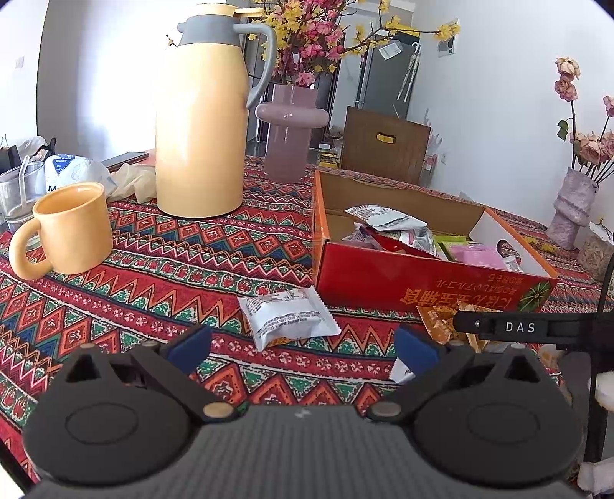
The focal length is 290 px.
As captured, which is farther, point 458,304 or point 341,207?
point 341,207

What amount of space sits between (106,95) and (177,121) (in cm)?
326.5

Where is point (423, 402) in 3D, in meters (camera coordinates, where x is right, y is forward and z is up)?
(0.030, 0.061, -0.037)

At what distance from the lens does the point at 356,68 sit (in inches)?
141.63

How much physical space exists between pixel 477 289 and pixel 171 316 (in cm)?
30.3

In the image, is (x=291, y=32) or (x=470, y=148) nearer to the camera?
(x=291, y=32)

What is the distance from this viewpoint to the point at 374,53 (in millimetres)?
2415

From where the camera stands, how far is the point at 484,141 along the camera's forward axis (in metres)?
1.302

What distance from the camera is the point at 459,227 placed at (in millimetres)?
470

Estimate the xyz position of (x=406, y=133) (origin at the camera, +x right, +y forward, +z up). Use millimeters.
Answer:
(467, 1159, 554)

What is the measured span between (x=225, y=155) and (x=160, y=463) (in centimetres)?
37.7

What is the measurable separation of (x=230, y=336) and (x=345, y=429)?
18.6cm

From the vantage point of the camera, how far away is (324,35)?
36.9 centimetres

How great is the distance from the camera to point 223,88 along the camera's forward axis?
0.311 metres

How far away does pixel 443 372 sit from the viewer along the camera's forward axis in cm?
7.3

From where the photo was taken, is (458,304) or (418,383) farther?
(458,304)

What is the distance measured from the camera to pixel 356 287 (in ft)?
0.863

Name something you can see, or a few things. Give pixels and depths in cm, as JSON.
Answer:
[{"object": "white packet", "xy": [288, 316], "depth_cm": 21.8}]
